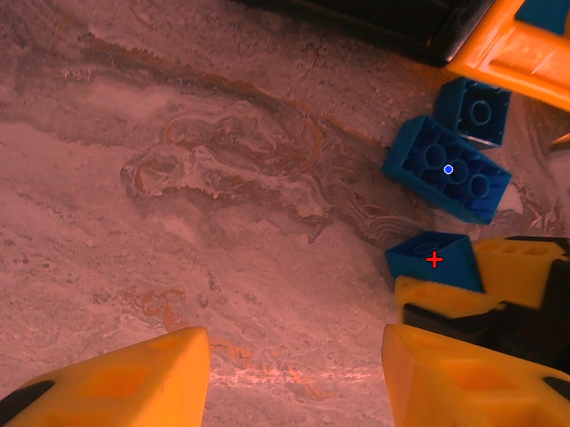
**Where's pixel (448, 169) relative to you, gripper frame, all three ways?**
3.2 inches to the right, 0.6 inches up, 4.2 inches forward

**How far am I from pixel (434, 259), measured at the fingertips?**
4.2 inches

